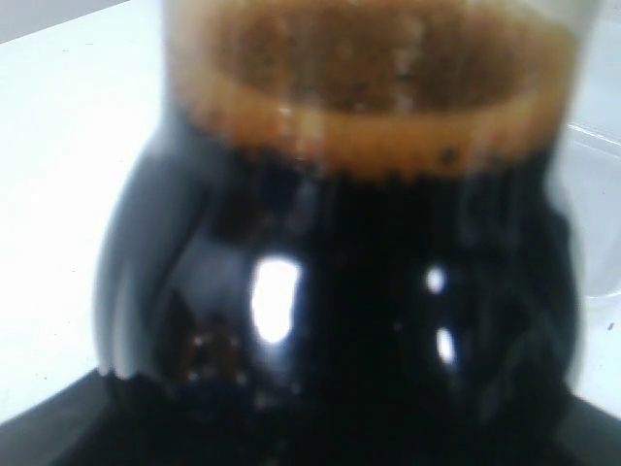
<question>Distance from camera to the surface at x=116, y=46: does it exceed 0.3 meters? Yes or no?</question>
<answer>Yes</answer>
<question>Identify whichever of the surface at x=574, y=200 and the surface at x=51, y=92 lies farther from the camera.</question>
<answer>The surface at x=51, y=92 is further away.</answer>
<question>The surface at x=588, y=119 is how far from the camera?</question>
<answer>It's about 0.41 meters away.</answer>
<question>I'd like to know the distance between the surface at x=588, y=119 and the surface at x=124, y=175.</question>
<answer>Straight line: 0.38 meters.</answer>
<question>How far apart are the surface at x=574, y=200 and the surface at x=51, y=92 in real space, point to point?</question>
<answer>roughly 0.44 meters</answer>
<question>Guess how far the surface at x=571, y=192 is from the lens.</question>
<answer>That's 0.34 meters.</answer>
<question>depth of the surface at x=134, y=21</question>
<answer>I'd estimate 0.57 meters.</answer>
